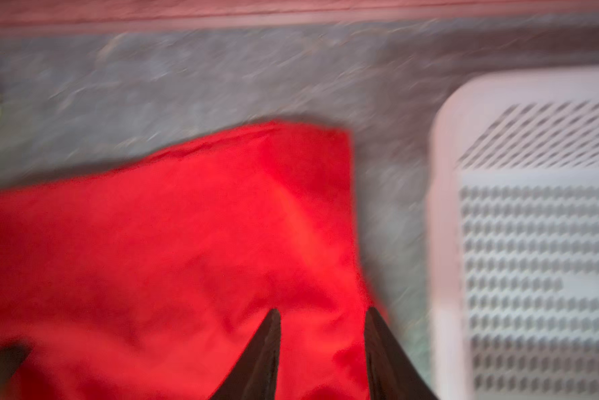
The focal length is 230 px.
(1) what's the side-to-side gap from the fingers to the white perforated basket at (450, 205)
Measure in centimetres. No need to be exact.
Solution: right by 8 cm
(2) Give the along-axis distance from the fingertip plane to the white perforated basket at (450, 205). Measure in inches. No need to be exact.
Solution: 2 in
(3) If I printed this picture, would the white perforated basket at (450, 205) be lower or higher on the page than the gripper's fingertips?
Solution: higher
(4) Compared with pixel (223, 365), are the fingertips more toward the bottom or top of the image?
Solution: top
